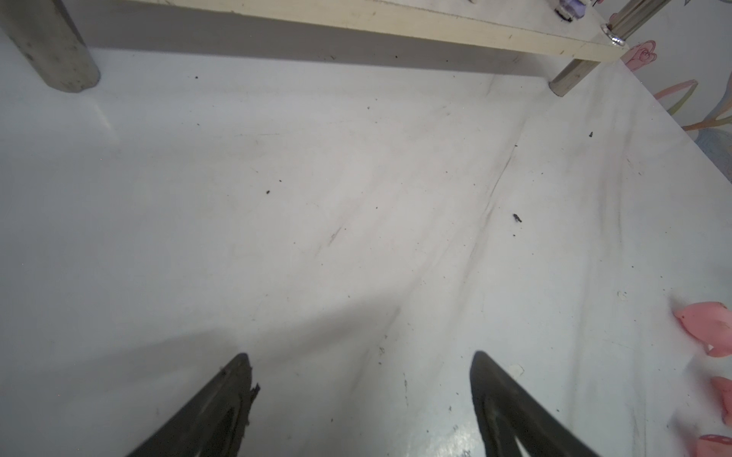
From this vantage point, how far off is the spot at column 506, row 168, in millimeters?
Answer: Around 227 mm.
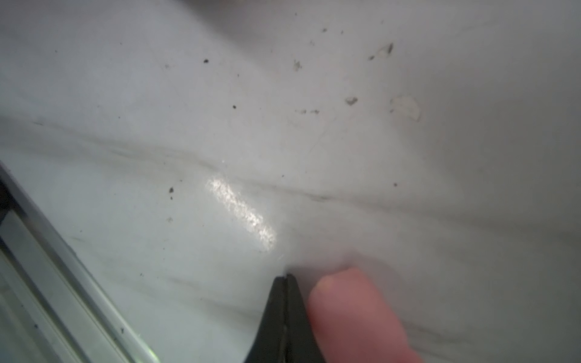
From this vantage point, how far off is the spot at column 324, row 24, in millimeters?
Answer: Around 94 mm.
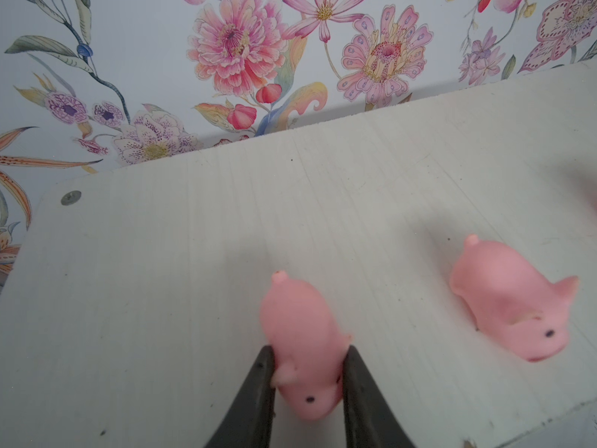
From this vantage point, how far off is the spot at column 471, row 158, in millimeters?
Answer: Around 169 mm.
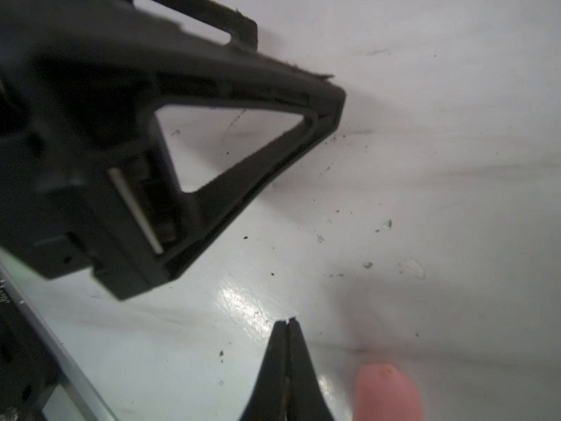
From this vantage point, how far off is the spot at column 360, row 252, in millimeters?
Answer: Around 136 mm.
